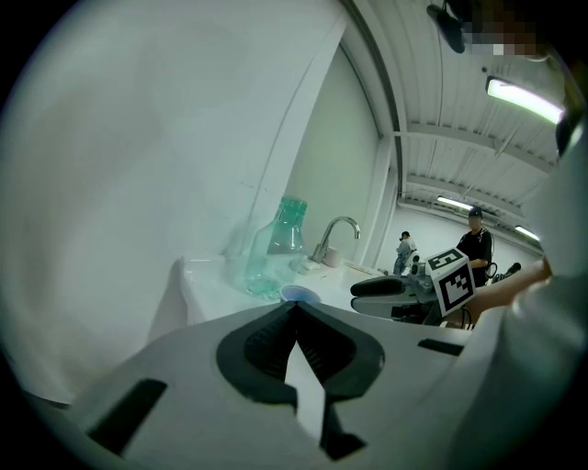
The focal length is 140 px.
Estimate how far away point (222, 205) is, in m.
0.307
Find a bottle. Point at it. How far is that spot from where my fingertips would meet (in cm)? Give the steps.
Where the fingertips would meet: at (303, 296), depth ≈ 11.0 cm
Bottle: at (276, 252), depth ≈ 29.8 cm
Forward = object depth - fingertip depth = 29.8 - 11.0 = 18.8 cm
Right of the fingertips ≈ -4.7 cm
Down from the fingertips ≈ -1.1 cm
Distance = √(forward² + right² + down²) = √(18.8² + (-4.7)² + (-1.1)²) = 19.4 cm
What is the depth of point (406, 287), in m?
0.185
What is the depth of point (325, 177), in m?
0.869
